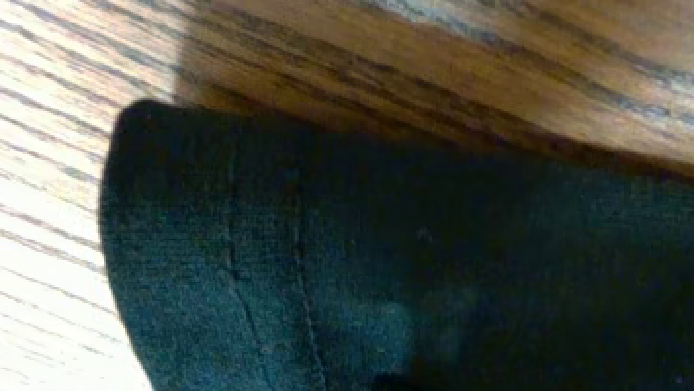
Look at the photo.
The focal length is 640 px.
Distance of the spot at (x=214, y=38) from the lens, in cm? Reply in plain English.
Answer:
Measured from the camera, the spot at (x=214, y=38) is 7 centimeters away.
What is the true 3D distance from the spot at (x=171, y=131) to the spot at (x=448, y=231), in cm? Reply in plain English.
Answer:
A string stretched from the spot at (x=171, y=131) to the spot at (x=448, y=231) would measure 3 centimeters.
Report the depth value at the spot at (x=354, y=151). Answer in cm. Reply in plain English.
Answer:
Relative to the camera, the spot at (x=354, y=151) sits at a depth of 7 centimeters.
